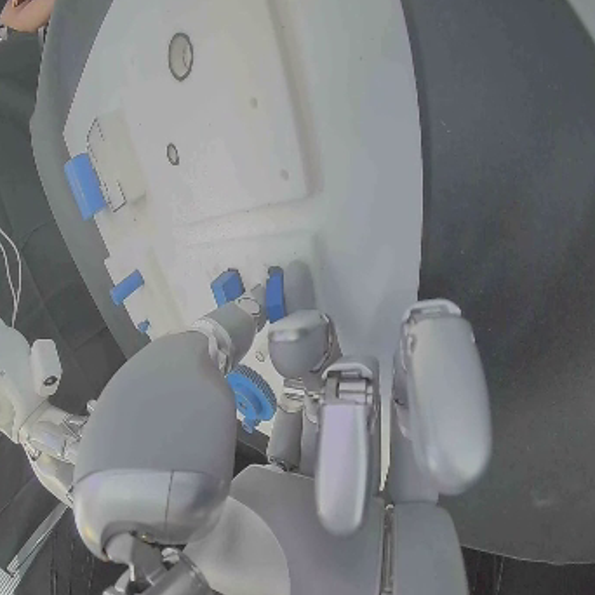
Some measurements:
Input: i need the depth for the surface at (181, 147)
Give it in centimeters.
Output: 13 centimeters
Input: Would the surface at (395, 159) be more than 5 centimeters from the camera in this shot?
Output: yes
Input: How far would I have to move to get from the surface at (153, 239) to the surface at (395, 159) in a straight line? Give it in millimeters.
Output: 208 millimeters
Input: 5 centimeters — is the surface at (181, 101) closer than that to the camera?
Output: no
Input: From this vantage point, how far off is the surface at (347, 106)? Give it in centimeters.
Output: 9 centimeters
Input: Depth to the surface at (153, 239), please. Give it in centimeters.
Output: 20 centimeters
